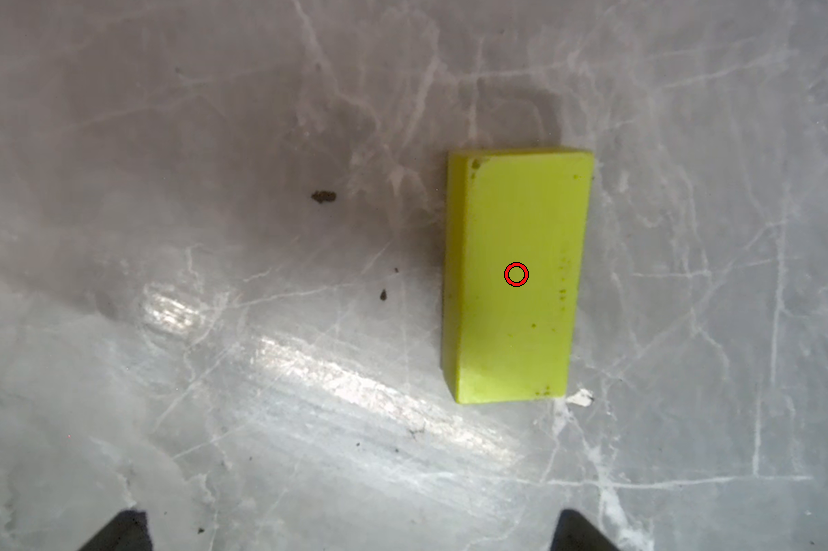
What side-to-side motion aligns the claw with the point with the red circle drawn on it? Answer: Right by 4.2cm
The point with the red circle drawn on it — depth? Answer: About 11.2cm
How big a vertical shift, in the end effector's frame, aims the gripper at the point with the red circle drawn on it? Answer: Up by 3.8cm
